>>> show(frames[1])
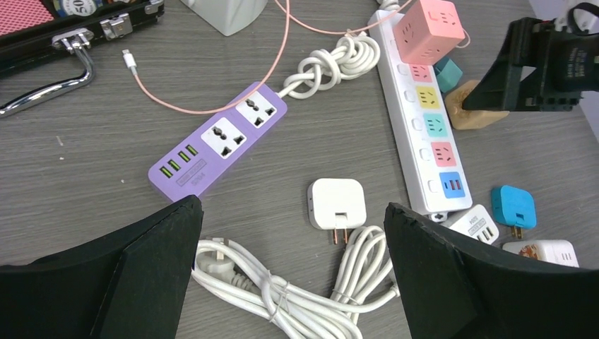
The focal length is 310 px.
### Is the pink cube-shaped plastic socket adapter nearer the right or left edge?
Right.

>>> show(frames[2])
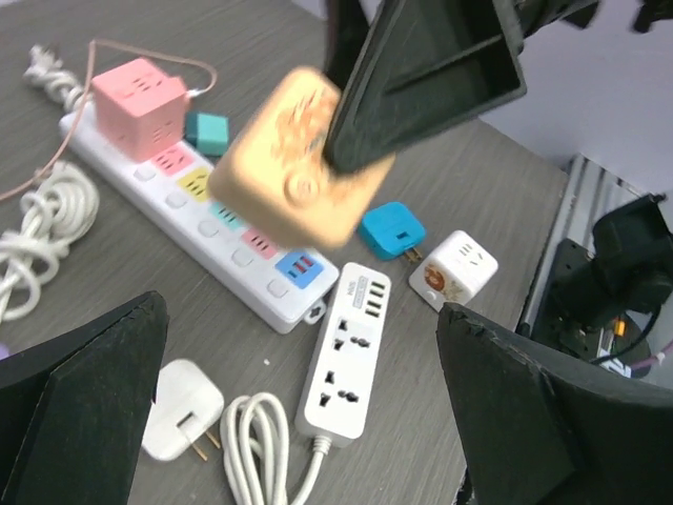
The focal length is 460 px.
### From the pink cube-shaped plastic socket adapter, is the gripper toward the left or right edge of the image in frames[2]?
Right.

